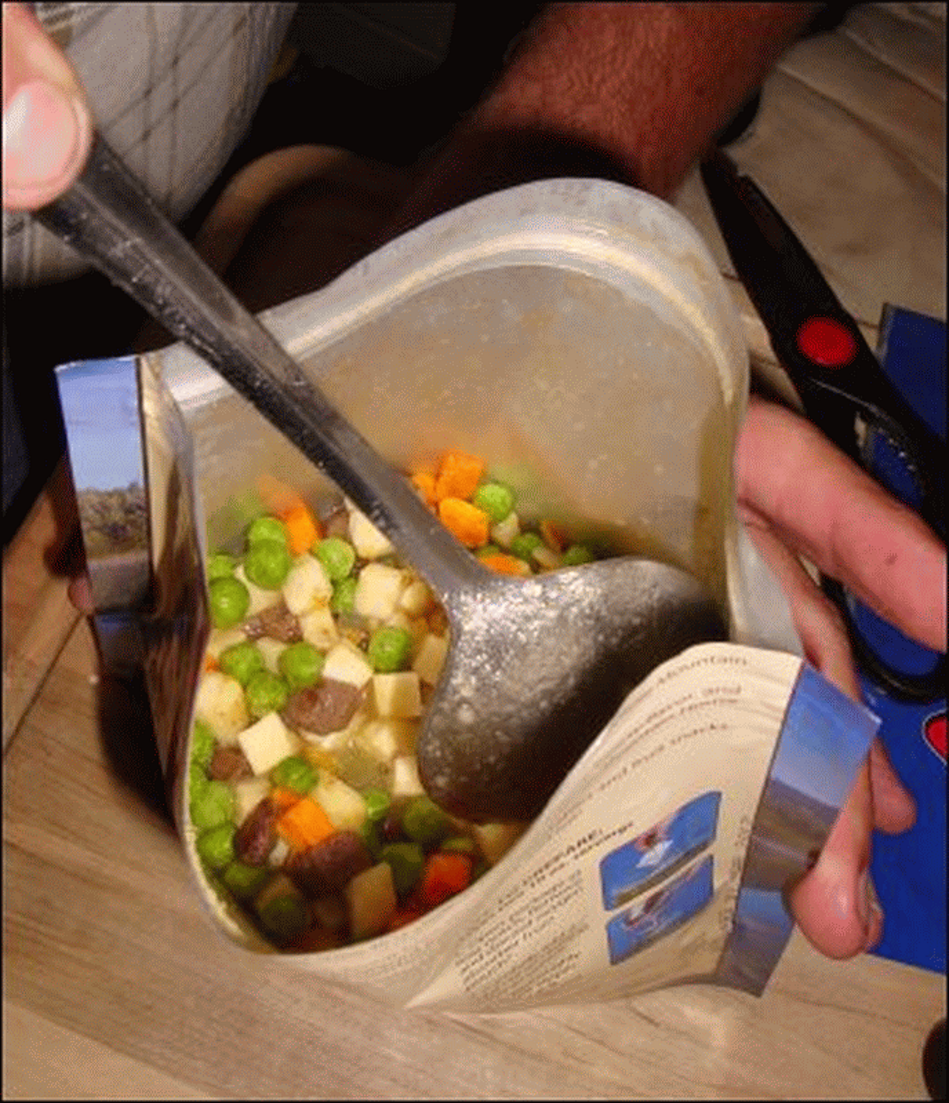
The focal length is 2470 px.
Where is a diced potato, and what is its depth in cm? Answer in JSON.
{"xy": [221, 705], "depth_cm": 52.6}
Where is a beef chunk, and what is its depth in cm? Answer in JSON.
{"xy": [328, 863], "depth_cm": 51.8}
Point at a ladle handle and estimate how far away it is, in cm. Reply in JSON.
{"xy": [243, 355], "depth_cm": 44.0}
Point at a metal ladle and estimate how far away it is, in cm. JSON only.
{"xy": [494, 621], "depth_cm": 49.2}
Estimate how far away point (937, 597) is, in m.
0.490
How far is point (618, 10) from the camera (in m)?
0.685
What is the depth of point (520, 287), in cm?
48.3
